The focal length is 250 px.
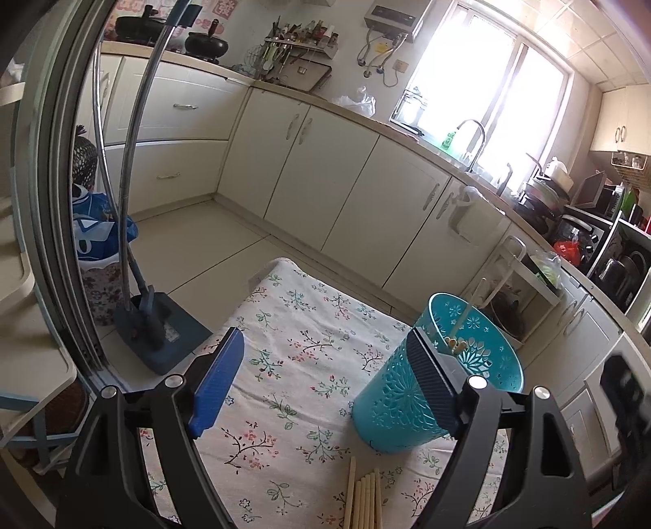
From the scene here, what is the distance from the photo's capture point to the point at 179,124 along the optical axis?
84.8 cm

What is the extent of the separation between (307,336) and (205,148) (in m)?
1.197

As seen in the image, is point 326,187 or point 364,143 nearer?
point 364,143

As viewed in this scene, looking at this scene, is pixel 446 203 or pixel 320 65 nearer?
pixel 446 203

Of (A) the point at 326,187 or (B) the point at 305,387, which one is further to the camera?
(A) the point at 326,187

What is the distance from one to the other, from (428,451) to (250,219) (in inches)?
54.76

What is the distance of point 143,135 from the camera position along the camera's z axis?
27.57 inches

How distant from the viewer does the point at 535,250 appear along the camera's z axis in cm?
83.8

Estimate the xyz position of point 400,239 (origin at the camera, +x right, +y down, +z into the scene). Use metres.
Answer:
(0.371, -0.118, 1.163)

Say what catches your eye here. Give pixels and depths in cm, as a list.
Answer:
- floral tablecloth (293, 359): 28.8 cm
- teal perforated utensil holder (395, 404): 19.9 cm

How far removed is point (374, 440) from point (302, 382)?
0.350 feet

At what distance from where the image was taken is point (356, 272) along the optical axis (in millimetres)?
1315

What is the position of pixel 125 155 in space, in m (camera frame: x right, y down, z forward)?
(-0.309, -0.170, 0.270)

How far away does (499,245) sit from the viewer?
982mm

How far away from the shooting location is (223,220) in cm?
130.9

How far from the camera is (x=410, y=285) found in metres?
1.232

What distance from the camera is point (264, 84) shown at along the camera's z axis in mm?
1058

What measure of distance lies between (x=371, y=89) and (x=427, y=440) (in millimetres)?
1810
